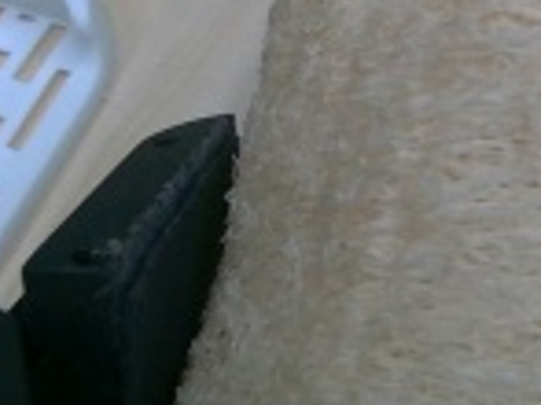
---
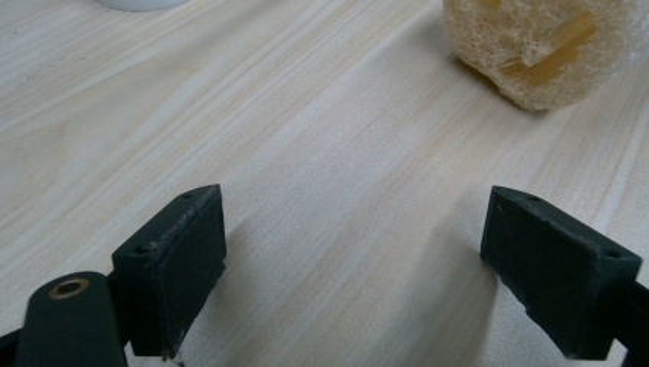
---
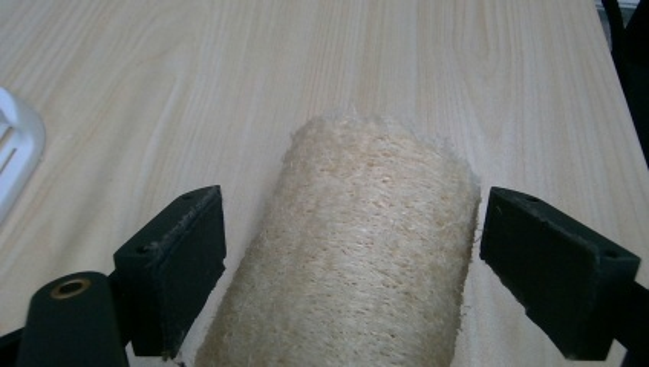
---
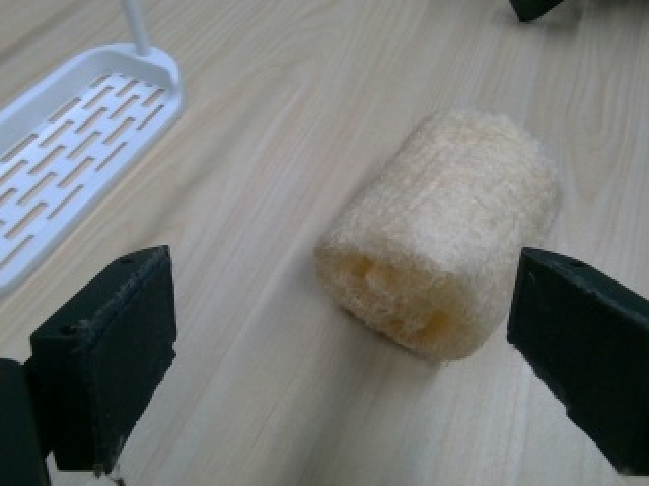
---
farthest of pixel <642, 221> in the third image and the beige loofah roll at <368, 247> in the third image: pixel <642, 221> in the third image
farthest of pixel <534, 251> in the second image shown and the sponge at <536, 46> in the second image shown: sponge at <536, 46> in the second image shown
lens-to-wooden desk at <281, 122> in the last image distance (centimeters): 23.5
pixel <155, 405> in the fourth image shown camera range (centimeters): 15.3
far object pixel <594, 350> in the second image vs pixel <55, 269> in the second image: pixel <55, 269> in the second image
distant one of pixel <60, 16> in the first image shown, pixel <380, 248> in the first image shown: pixel <60, 16> in the first image shown
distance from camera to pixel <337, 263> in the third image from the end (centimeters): 10.4
